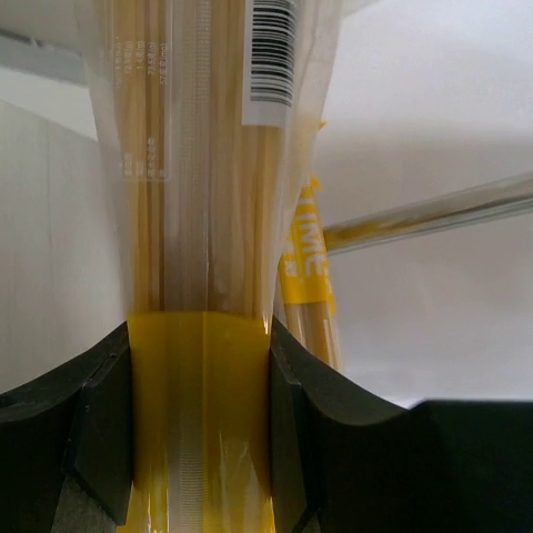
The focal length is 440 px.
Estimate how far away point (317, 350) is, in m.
0.245
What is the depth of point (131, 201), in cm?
9.6
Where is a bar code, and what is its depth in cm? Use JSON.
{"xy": [270, 47], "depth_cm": 9.2}
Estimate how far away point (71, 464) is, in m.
0.067
